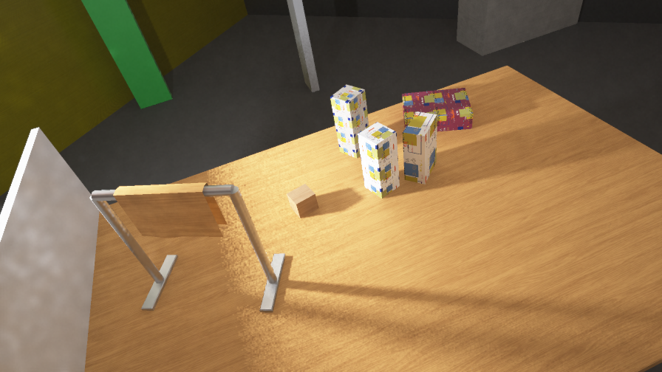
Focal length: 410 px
Which lies at a shorter distance from the camera: the box near 442,105 or the spot at pixel 479,331?
the spot at pixel 479,331

Measure the straight-line distance from the spot at pixel 409,103 to the box near 442,105.
approximately 10.5 centimetres

Tell which is farther away: the spot at pixel 431,108 or the spot at pixel 127,237.
the spot at pixel 431,108

